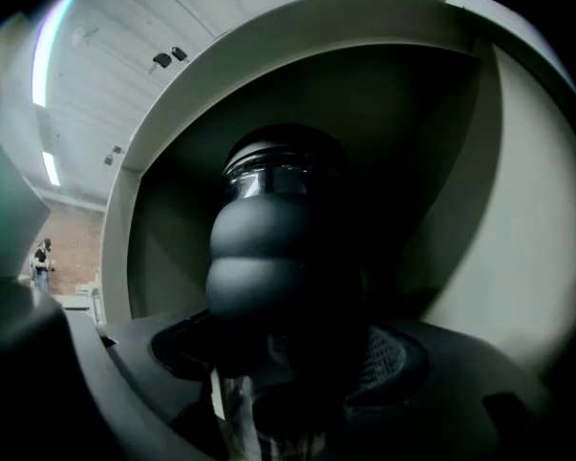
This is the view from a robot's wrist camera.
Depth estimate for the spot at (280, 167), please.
approximately 8.5 cm
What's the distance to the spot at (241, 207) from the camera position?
approximately 7.8 cm
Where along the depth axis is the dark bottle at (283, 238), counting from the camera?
approximately 7.0 cm
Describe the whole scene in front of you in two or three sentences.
A dark bottle with a ridged body stands between the gripper's fingers, in front of a rounded, pale-rimmed opening with a shadowy interior. On the left, the room opens up to a white ceiling with bright strip lights and a few dark fixtures. A person is visible far away near a brownish wall.
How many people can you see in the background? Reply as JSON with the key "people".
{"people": 1}
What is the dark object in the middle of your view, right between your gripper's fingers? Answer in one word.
Bottle
